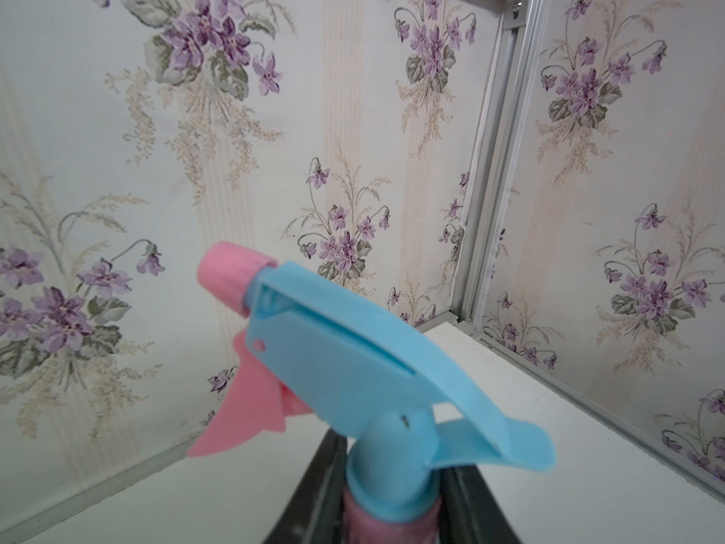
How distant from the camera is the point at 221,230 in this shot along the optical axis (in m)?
0.26

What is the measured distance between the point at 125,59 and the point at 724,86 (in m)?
0.46

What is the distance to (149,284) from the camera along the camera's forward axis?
238 millimetres

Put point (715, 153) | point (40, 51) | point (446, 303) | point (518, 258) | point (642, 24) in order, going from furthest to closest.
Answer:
1. point (446, 303)
2. point (518, 258)
3. point (642, 24)
4. point (715, 153)
5. point (40, 51)

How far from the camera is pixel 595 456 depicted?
0.832 feet

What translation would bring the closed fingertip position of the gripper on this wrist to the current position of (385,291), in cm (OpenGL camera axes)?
(2.3, 2.7, -29.6)

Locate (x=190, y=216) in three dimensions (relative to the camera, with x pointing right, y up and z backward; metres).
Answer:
(-0.127, 0.039, -0.239)

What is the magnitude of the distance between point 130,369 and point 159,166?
0.14m

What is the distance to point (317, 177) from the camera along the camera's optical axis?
0.29 meters

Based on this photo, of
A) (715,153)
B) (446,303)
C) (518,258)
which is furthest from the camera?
(446,303)

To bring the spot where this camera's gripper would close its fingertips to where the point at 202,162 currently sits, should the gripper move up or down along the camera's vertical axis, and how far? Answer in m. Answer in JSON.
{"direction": "up", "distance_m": 0.125}

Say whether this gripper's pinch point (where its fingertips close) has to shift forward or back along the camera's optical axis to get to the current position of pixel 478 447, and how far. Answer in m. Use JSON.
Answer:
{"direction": "back", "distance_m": 0.028}

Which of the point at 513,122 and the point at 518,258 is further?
the point at 518,258

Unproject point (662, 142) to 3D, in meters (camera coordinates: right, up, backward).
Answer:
(0.299, 0.120, -0.278)

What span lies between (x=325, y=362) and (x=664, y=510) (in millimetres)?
318

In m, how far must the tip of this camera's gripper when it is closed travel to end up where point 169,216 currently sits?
0.22

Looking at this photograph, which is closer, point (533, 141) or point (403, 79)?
point (403, 79)

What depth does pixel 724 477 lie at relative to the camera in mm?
284

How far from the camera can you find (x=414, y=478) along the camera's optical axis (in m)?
0.07

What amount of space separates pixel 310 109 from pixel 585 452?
1.211 ft

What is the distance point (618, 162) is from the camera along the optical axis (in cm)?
30.9

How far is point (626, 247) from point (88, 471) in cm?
53.2

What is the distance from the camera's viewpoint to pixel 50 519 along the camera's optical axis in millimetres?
226

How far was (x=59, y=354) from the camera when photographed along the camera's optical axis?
220 millimetres

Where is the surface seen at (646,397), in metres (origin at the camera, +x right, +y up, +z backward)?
(0.329, -0.135, -0.326)

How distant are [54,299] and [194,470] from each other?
0.479ft

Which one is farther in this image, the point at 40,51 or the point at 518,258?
the point at 518,258
